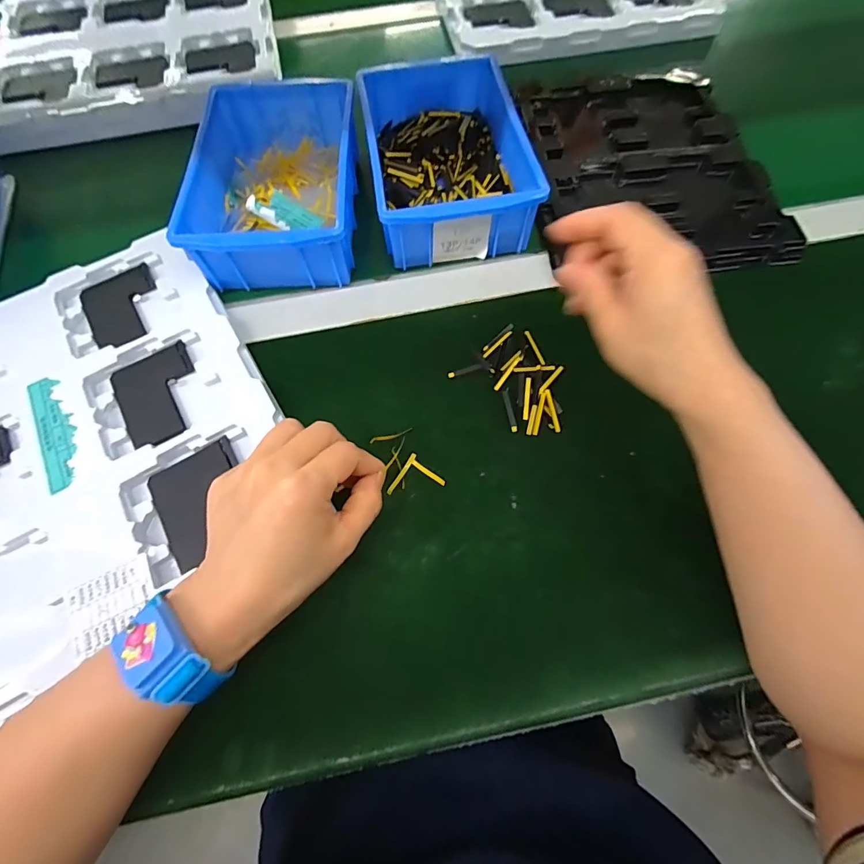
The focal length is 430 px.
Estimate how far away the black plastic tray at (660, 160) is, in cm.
42.6
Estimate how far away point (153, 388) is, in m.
0.329
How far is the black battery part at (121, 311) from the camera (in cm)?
36.7
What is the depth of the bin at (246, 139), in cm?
38.1
